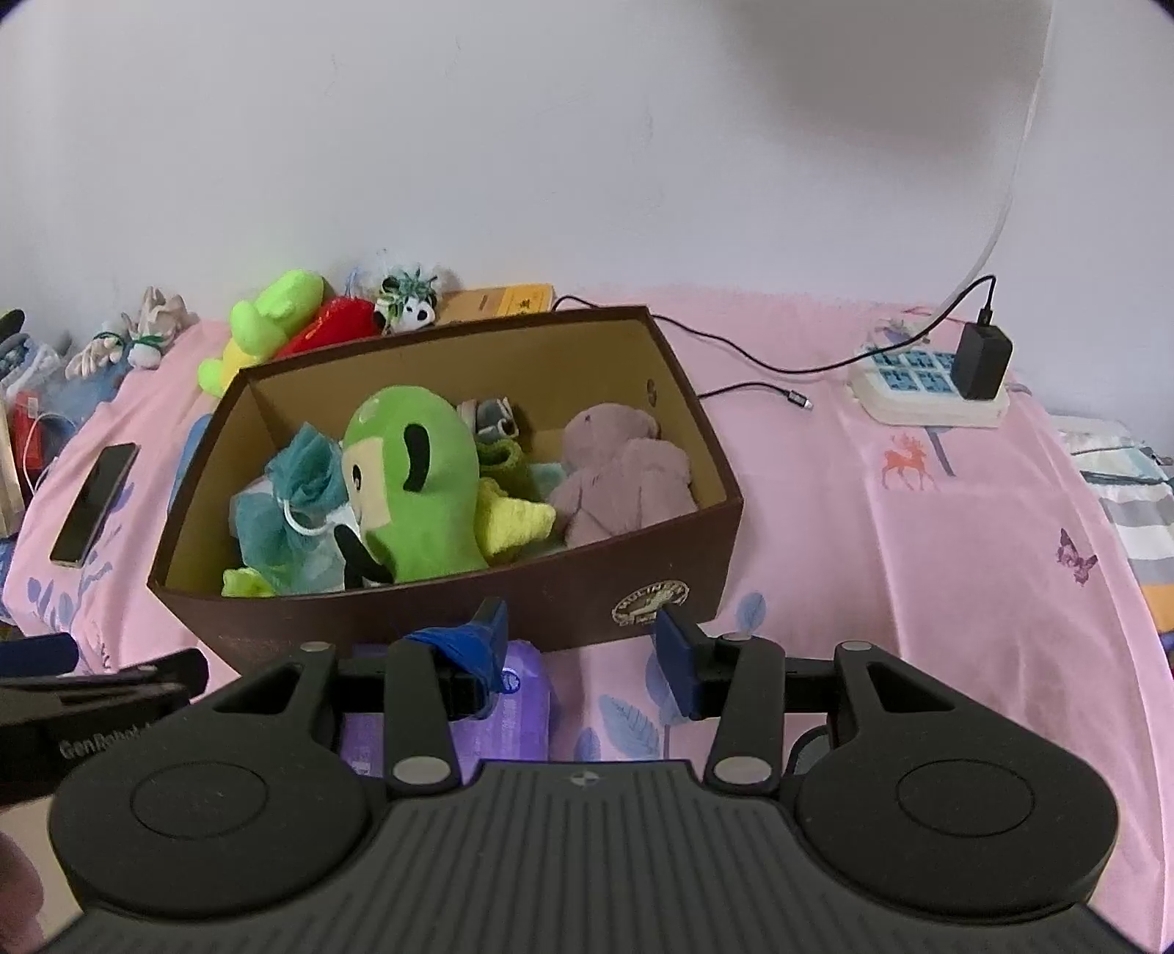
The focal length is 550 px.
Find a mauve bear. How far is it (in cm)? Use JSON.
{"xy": [623, 470], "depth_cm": 33.4}
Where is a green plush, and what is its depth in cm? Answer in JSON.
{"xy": [414, 485], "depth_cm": 24.6}
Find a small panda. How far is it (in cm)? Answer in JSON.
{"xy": [407, 305], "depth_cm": 53.6}
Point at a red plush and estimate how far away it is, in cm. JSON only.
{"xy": [334, 323], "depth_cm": 51.1}
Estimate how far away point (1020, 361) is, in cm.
61.5
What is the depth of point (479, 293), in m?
0.61
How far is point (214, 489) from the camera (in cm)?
30.2
